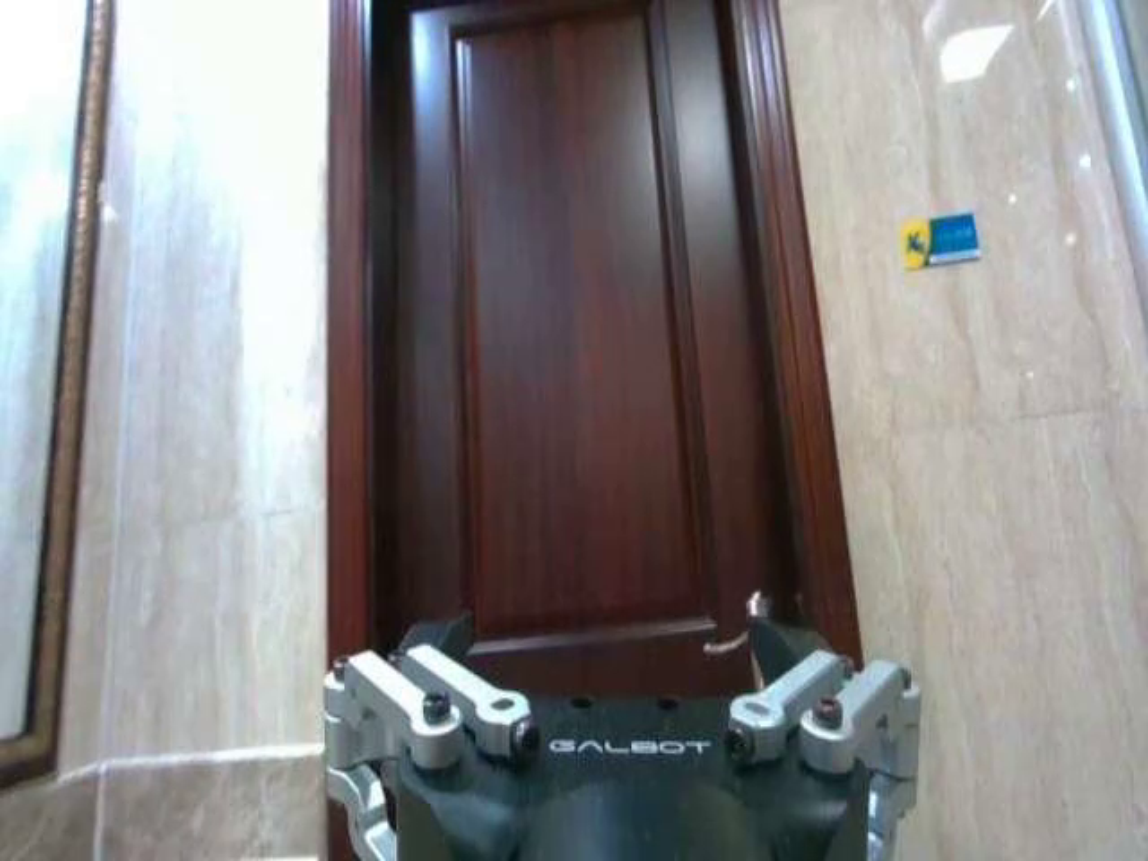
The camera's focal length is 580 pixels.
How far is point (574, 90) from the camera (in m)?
1.16
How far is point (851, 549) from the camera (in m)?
0.90
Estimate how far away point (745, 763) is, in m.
0.14
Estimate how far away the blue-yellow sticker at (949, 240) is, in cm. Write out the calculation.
True span ≈ 12.2 cm
Opposite edges: (903, 247), (978, 236)
Span in pixels = √((978 - 903)² + (247 - 236)²) = 76 px
Depth = focal length × true span / span in pixels = 580 × 12.2 / 76 = 93.1 cm
